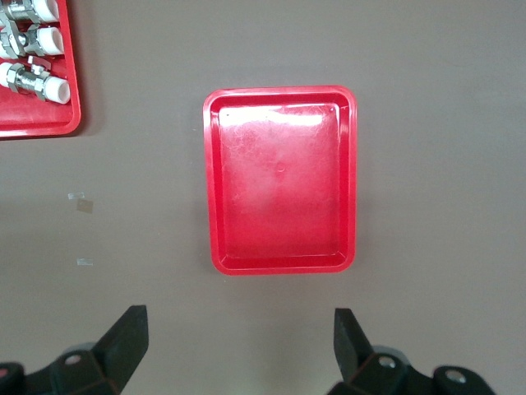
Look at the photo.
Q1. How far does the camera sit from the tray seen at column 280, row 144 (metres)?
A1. 0.579m

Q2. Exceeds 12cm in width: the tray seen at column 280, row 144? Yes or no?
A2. yes

